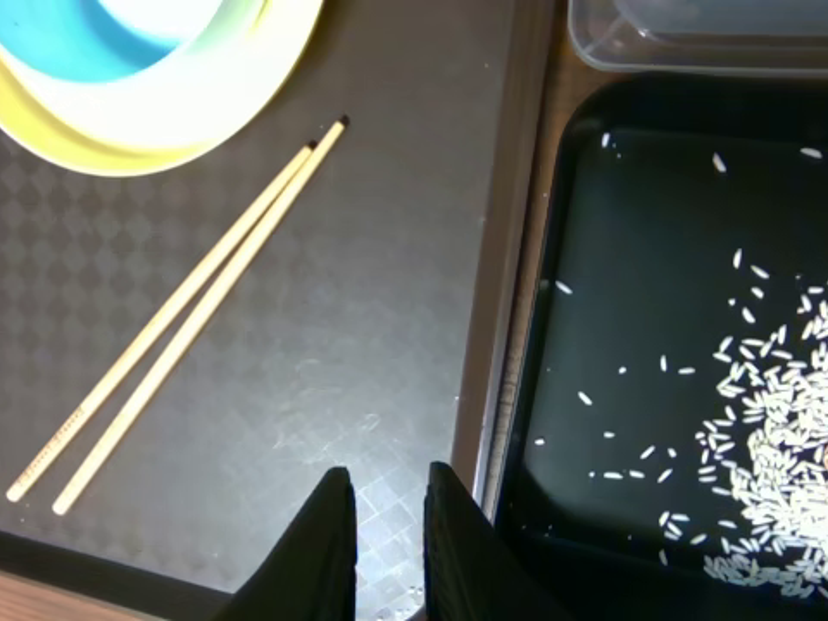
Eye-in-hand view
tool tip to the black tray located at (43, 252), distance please 24.7cm
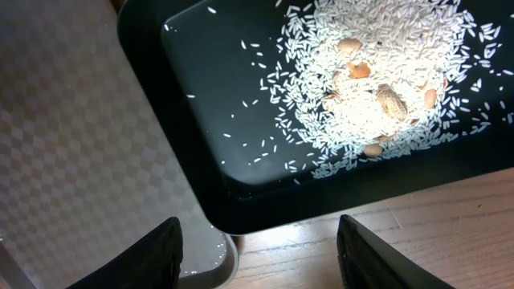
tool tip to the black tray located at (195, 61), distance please 16.1cm
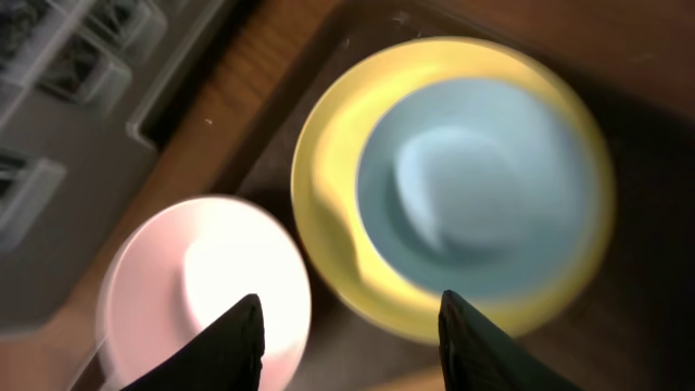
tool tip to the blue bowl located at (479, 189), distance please 16.8cm
